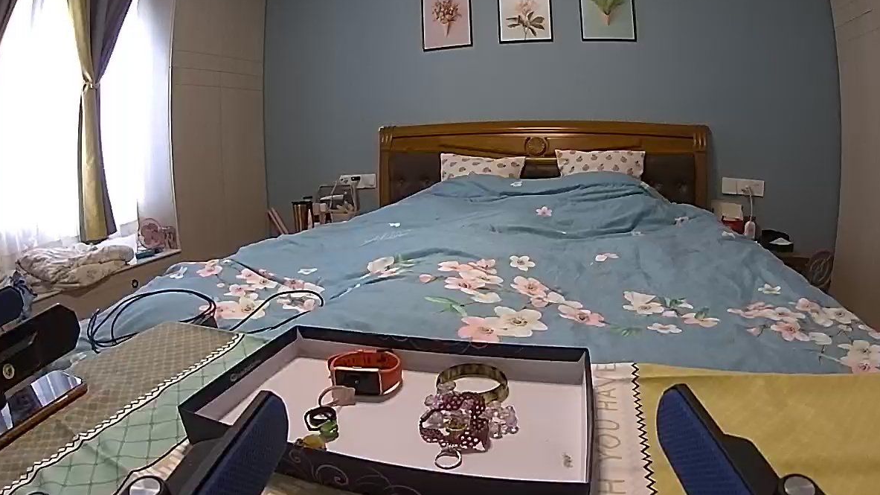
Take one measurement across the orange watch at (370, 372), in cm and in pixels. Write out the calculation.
Real size ≈ 6.3 cm
Endpoints: (329, 372), (401, 372)
Size in the image = 401 − 329 = 72 px
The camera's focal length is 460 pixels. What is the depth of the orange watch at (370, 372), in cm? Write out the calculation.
Distance = focal length × real size / size in the image = 460 × 6.3 / 72 = 40.2 cm
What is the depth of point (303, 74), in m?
2.680
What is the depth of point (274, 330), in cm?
71.2
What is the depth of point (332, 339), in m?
0.452
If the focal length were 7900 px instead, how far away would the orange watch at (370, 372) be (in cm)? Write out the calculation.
Distance = focal length × real size / size in the image = 7900 × 6.3 / 72 = 691.2 cm
